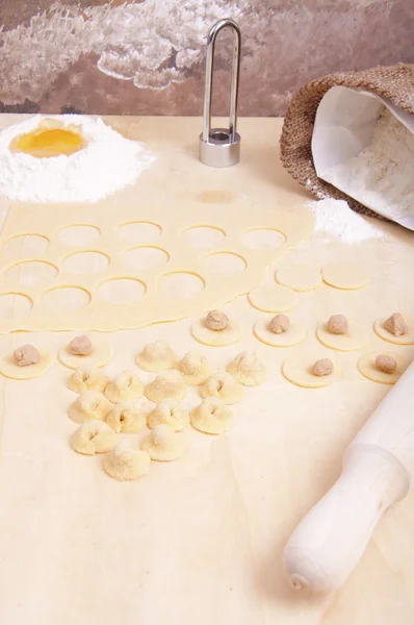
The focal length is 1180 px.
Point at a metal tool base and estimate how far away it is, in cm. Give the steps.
Pixel: (220, 148)
Endpoints: (199, 151), (239, 145)
Span in the image = sqrt((239 - 199)**2 + (151 - 145)**2) = 40 px
Actual span ~ 4.8 cm
Depth = focal length * actual span / span in the image = 1180 * 4.8 / 40 = 141.6 cm
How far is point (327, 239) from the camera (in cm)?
123.0
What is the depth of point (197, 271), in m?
1.169
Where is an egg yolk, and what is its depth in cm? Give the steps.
Pixel: (48, 143)
Endpoints: (10, 144), (83, 142)
Span in the image = sqrt((83 - 10)**2 + (144 - 142)**2) = 73 px
Actual span ~ 8.4 cm
Depth = focal length * actual span / span in the image = 1180 * 8.4 / 73 = 135.8 cm
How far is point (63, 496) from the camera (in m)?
0.924
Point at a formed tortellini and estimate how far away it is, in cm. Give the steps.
Pixel: (126, 463)
Endpoints: (103, 463), (150, 463)
Span in the image = 150 - 103 = 47 px
Actual span ~ 3.7 cm
Depth = focal length * actual span / span in the image = 1180 * 3.7 / 47 = 92.9 cm
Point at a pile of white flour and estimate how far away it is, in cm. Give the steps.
Pixel: (342, 222)
Endpoints: (310, 205), (379, 238)
Span in the image = sqrt((379 - 310)**2 + (238 - 205)**2) = 76 px
Actual span ~ 8.0 cm
Depth = focal length * actual span / span in the image = 1180 * 8.0 / 76 = 124.2 cm
